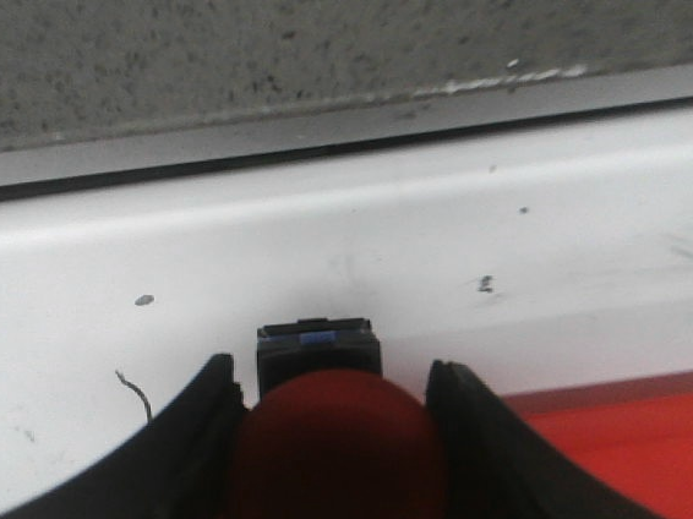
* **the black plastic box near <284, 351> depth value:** 0.123m
